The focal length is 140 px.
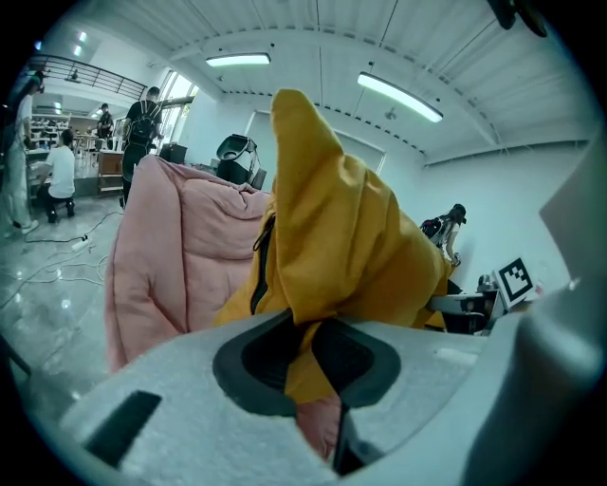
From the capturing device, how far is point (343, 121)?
270.1 centimetres

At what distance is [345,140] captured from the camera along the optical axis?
9.689 ft

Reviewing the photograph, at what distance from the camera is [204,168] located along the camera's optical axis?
9.298ft

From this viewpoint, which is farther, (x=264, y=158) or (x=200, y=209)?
(x=264, y=158)

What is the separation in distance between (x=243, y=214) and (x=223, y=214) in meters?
0.06

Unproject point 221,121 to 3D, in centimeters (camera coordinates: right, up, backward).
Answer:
(-223.7, 323.3, -293.4)

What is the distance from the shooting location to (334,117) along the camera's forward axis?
2686 mm

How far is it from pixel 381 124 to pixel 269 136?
265.0 centimetres

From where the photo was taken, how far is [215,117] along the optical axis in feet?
9.49

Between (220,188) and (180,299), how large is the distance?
1.066 feet

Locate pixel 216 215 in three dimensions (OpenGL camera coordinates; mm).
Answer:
(-246, 66, -369)

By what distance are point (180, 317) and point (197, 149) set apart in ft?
16.13

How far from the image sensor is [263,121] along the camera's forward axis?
3002mm

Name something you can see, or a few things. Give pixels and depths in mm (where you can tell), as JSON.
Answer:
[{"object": "pillow", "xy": [333, 227]}, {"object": "pink seat", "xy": [179, 256], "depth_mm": 295}]

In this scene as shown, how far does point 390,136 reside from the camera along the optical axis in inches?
103.05

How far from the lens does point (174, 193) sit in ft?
0.95

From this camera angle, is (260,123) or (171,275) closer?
(171,275)

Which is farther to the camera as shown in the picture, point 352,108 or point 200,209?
point 352,108
